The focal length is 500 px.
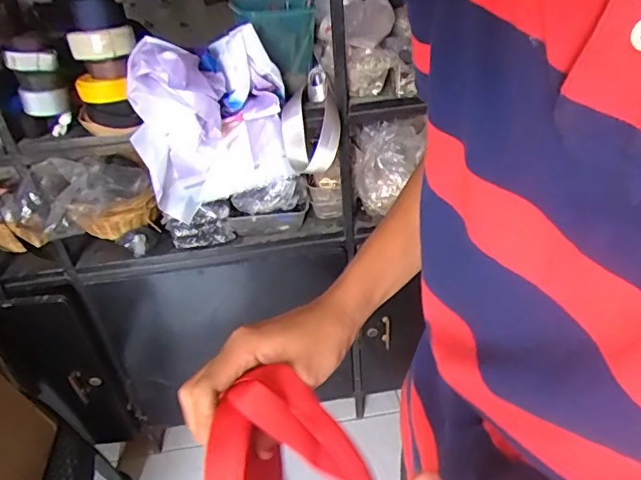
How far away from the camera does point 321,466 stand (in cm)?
31.3

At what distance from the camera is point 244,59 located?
2.685 feet

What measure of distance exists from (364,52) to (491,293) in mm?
678

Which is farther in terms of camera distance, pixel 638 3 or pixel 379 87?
pixel 379 87

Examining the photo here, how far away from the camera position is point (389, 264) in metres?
0.39

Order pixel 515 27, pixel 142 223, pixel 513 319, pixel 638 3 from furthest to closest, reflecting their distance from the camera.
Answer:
pixel 142 223 → pixel 513 319 → pixel 515 27 → pixel 638 3

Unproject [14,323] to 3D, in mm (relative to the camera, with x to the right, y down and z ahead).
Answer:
(-556, 152, 914)

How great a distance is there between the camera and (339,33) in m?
0.81

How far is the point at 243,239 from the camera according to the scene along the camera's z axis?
3.357ft

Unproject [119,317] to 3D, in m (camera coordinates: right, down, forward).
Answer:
(-0.454, 0.176, 1.136)

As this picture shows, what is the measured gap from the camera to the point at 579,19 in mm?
198

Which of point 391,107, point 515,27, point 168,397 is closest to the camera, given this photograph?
point 515,27

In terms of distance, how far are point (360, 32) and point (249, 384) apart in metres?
0.70

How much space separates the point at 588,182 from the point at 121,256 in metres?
0.92

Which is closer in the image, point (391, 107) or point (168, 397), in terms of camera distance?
point (391, 107)

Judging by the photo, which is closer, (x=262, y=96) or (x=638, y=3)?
(x=638, y=3)

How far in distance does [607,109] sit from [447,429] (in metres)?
0.27

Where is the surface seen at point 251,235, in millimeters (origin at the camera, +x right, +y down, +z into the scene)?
(-139, -8, 1013)

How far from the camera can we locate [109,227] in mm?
973

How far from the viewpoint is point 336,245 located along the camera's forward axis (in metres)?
1.08

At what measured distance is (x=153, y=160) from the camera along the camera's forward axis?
860 millimetres

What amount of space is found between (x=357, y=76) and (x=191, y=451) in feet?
3.63
